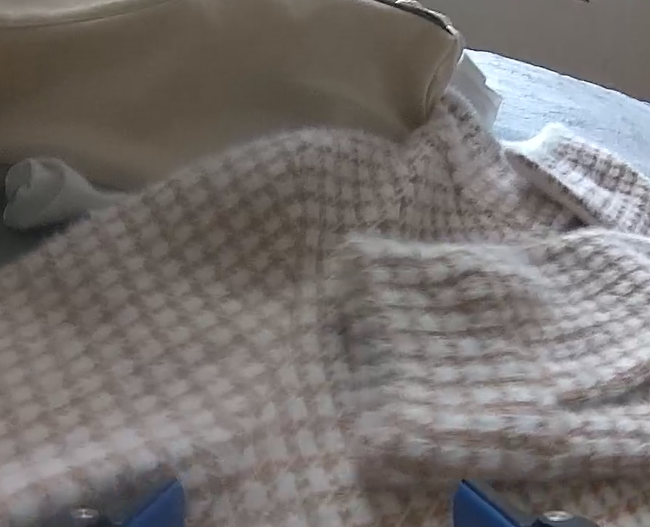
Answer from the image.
Say whether the spot at (218, 31) sits closer to the lens than the pink-and-beige checked knit cardigan at (179, 309) does.
=> Nope
What's the distance from my viewpoint to the spot at (351, 52)? Tell me briefly.
=> Around 315 mm.
Tell me how far into the scene the beige garment at (164, 46) sits, measured from the camera. Tell me briefly.
=> Looks like 284 mm.
Between the spot at (85, 61) and the beige garment at (164, 46), how far is it? Tell me briefly.
=> Somewhere around 44 mm.
What's the difference between how far the spot at (33, 157) is and how far the spot at (454, 285) is from the camera? Tell me briefly.
=> Around 36 mm deeper.
does the spot at (55, 293) sit closer to the lens than the spot at (85, 61) does
=> Yep
Give me the range from the camera to the spot at (338, 70). Tell me briefly.
=> The camera is 311 mm from the spot at (338, 70).
